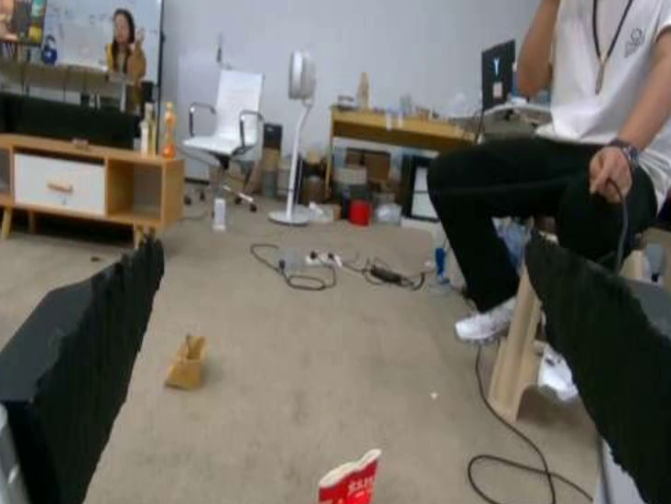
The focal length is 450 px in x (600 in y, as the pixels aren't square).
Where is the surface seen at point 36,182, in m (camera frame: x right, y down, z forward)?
(-1.411, -0.246, 2.017)

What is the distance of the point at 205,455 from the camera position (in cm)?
98.7

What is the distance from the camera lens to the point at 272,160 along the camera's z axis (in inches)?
177.68

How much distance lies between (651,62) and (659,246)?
3.805ft

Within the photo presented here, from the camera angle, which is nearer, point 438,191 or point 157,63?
point 438,191

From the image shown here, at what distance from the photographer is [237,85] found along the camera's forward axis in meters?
3.814

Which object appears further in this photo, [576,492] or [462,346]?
[462,346]

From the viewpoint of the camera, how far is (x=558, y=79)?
1398 mm

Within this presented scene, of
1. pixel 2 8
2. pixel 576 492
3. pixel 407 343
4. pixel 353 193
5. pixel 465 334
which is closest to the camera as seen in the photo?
pixel 576 492

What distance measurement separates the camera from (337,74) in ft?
15.769

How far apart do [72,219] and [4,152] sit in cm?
43.2

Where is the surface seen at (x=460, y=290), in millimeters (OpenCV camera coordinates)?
(695, 159, 2490)

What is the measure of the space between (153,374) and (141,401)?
12.8 centimetres

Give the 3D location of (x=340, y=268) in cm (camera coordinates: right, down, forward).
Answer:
(3.0, 6.6, 257.4)

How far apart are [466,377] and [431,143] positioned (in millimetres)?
3168

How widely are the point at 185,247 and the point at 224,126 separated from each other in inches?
58.28

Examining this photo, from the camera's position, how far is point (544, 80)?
1485 millimetres

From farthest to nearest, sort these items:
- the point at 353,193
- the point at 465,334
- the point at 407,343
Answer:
1. the point at 353,193
2. the point at 407,343
3. the point at 465,334

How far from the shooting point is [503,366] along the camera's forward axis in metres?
1.372

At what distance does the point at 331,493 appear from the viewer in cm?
82.9

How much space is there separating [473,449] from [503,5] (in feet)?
15.174

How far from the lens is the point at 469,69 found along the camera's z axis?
15.811 feet
